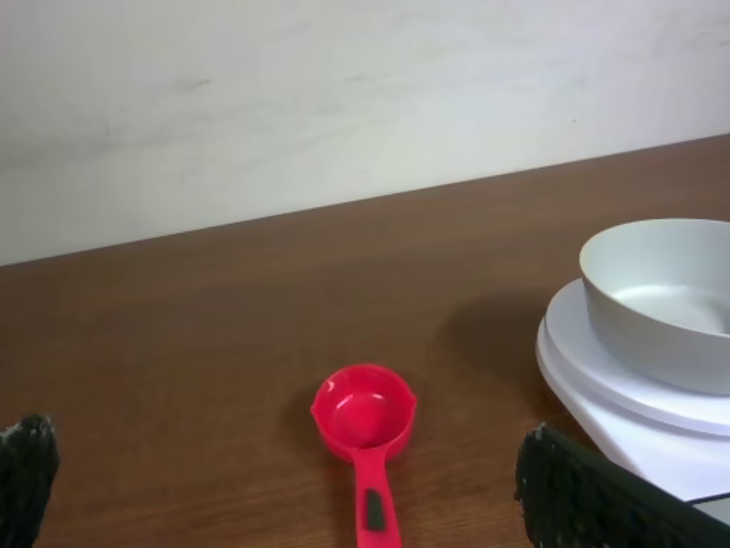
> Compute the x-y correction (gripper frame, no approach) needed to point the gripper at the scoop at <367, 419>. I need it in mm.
Right 44 millimeters, down 140 millimeters
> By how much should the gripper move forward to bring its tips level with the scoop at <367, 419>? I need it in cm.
16.2 centimeters
